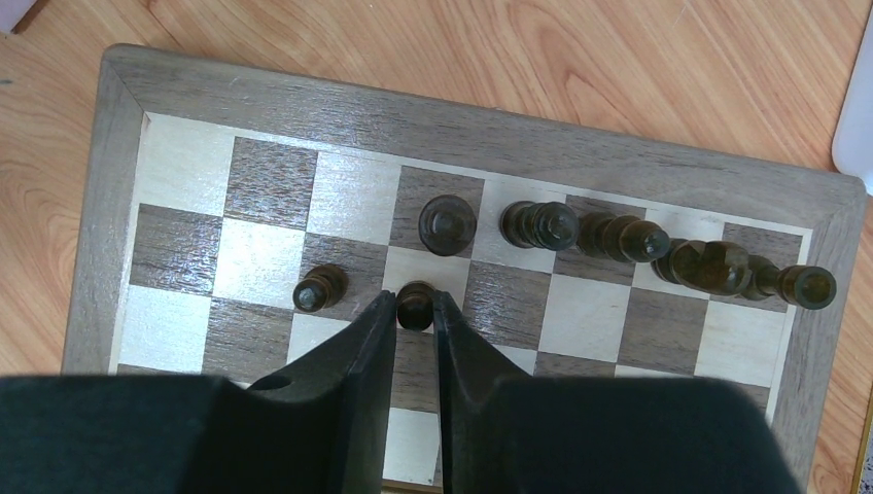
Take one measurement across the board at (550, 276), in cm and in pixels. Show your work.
Actual size ≈ 28.5 cm
Opposite edges: (85, 207), (839, 319)
Apparent size = √((839 - 85)² + (319 - 207)²) = 762 px
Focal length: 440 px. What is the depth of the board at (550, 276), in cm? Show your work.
Depth = focal length · actual size / apparent size = 440 · 28.5 / 762 = 16.5 cm
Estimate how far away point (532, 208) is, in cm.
13.9
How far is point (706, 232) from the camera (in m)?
0.17
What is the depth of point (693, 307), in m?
0.17
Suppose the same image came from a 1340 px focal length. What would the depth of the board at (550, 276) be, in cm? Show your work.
Depth = focal length · actual size / apparent size = 1340 · 28.5 / 762 = 50.1 cm
